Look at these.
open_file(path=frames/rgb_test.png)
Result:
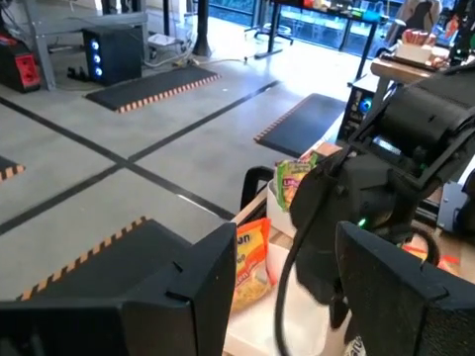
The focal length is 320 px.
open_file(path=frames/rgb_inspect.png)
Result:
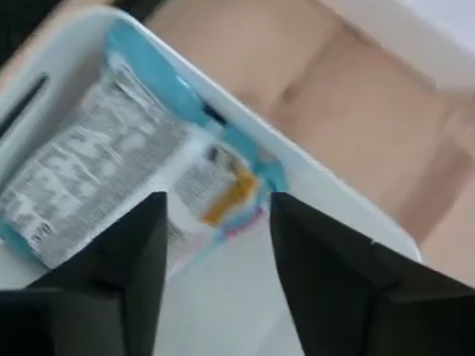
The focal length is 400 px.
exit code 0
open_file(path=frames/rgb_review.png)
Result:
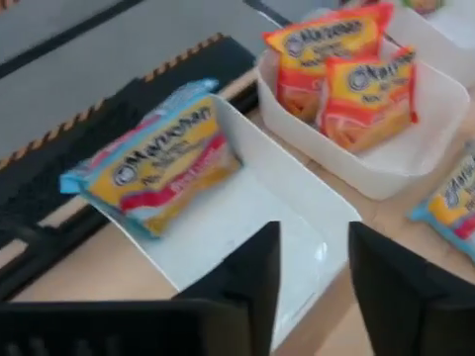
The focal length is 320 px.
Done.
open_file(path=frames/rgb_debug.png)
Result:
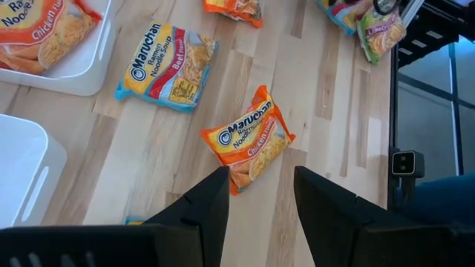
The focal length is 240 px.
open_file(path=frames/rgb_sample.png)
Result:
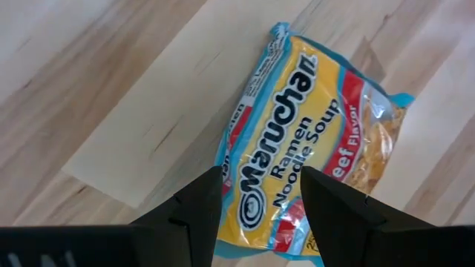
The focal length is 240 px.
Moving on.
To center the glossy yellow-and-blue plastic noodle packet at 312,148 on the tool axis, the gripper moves 1.2 in right and 0.1 in up.
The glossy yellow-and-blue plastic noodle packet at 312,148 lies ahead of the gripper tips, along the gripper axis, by 1.1 in.
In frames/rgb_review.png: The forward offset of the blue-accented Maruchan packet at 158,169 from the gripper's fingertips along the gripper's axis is 5.9 in.
